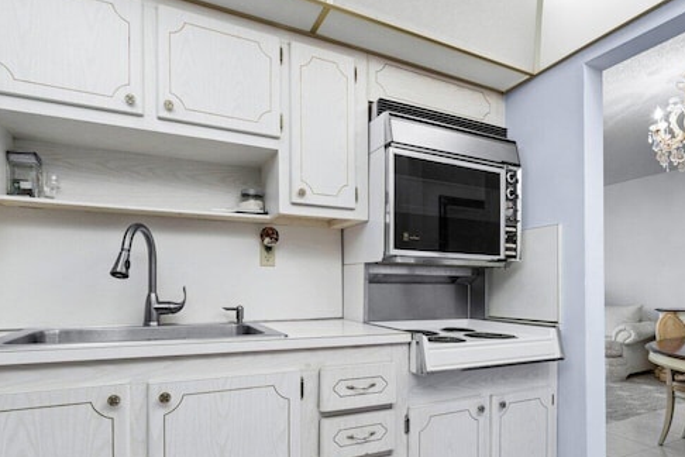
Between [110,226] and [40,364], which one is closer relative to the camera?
[40,364]

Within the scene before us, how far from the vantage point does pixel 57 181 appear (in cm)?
172

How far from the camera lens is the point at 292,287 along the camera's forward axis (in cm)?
209

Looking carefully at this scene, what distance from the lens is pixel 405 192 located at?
186 centimetres

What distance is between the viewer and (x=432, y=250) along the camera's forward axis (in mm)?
1886

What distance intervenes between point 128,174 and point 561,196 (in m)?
1.98

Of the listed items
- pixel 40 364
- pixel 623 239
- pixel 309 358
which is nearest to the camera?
pixel 40 364

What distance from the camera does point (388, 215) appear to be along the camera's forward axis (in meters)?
1.82

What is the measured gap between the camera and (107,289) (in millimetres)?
1768

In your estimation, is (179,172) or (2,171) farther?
(179,172)

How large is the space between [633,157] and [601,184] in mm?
3583

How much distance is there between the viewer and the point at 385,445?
60.6 inches

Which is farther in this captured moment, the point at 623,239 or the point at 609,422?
the point at 623,239

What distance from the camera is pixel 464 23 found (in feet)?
6.48

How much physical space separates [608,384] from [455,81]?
13.2ft

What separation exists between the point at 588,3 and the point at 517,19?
11.9 inches

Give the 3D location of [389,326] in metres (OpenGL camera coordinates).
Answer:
(0.22, -0.46, -1.94)

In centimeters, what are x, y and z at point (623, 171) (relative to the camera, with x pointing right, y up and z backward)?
(359, 72, -528)

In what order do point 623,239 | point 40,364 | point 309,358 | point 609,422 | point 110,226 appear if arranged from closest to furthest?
point 40,364, point 309,358, point 110,226, point 609,422, point 623,239

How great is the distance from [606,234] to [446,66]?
16.5ft

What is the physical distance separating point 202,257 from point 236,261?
152mm

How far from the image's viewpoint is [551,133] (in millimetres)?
2072

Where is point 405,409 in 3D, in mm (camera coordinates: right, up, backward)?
(246, -706, -1594)
